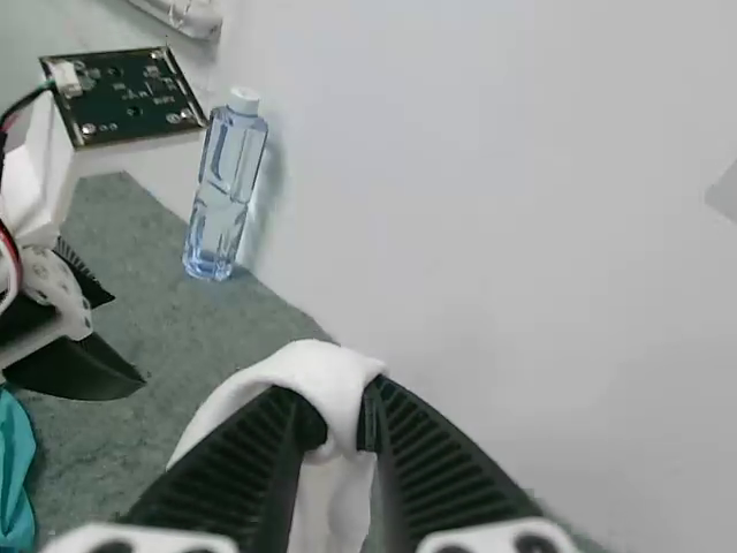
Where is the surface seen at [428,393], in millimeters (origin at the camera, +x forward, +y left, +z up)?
(581, -55, -130)

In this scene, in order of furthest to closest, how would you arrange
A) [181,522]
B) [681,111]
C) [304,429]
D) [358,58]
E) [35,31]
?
1. [35,31]
2. [358,58]
3. [681,111]
4. [304,429]
5. [181,522]

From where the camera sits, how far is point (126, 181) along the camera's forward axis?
2.431 feet

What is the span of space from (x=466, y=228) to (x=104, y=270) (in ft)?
1.33

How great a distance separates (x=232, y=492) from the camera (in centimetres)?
8.7

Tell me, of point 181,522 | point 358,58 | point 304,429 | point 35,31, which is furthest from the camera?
point 35,31

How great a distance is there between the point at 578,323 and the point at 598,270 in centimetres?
5.3

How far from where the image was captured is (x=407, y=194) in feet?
1.74

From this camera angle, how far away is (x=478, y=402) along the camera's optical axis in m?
0.55

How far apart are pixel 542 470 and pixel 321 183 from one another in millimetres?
384

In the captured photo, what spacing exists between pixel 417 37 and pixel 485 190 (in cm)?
15.5

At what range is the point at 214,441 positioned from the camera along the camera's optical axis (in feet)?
0.31

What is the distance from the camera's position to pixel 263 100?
1.967 ft

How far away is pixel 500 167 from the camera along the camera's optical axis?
1.548ft

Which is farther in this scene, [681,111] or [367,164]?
[367,164]

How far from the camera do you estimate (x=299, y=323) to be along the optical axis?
635mm

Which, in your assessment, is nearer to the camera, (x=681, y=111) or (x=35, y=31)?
(x=681, y=111)

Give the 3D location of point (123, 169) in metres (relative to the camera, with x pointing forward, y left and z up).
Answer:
(0.760, 0.374, 0.157)

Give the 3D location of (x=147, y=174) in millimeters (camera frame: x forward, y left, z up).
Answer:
(737, 329, 146)

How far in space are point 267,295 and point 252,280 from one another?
0.03 m

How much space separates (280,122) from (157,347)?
28.0 centimetres

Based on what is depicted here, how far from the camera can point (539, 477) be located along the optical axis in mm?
535

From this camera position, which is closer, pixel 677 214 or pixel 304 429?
pixel 304 429
